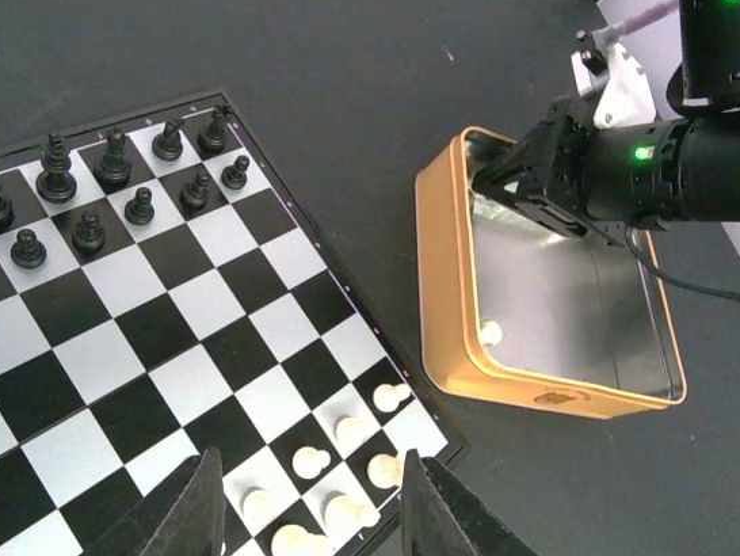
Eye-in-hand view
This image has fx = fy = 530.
Question: how much further does the gripper need to advance to be level with the board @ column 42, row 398
I need it in inches.
Answer: roughly 5 inches

Question: Is the board leftward or rightward of the gripper?
Answer: left

